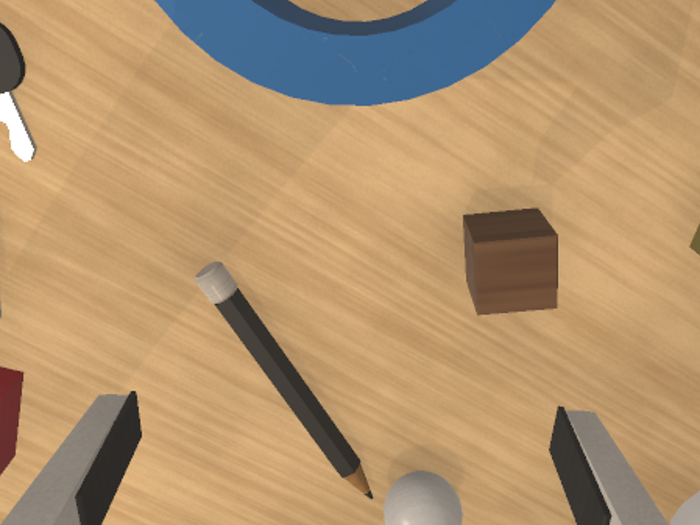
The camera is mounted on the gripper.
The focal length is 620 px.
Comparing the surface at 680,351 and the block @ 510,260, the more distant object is the surface at 680,351.
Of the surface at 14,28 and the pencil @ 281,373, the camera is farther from the pencil @ 281,373.
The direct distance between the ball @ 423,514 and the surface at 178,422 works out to ninety-eight millimetres.
